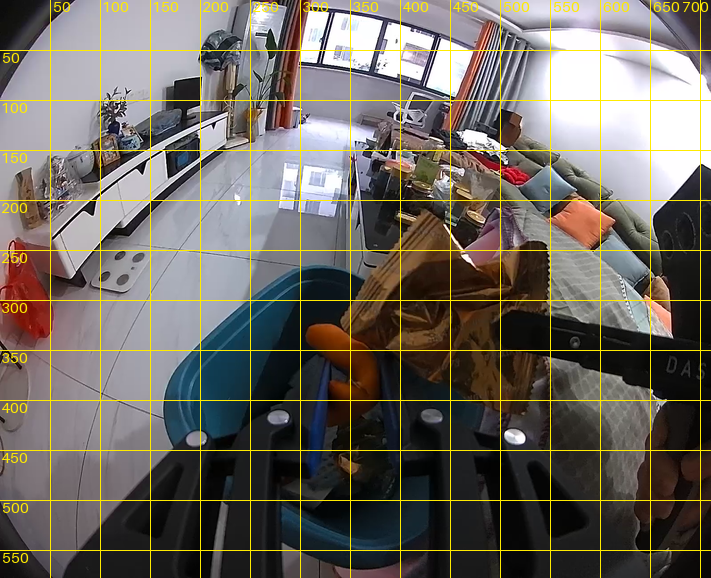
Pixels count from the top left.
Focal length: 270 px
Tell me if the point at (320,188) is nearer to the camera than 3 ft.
no
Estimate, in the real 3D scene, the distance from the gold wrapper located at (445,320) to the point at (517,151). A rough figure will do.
about 10 ft
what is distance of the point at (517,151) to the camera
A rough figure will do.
about 7 ft
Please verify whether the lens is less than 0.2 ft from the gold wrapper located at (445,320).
no
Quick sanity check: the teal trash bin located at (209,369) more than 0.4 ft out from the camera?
yes
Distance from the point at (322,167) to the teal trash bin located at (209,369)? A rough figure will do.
about 8 ft
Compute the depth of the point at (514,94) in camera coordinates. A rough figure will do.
about 8 ft
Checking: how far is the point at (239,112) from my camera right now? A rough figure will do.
about 7 ft
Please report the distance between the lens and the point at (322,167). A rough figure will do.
about 7 ft
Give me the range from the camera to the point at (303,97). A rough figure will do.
about 11 ft
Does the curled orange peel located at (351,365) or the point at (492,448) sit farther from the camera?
the curled orange peel located at (351,365)
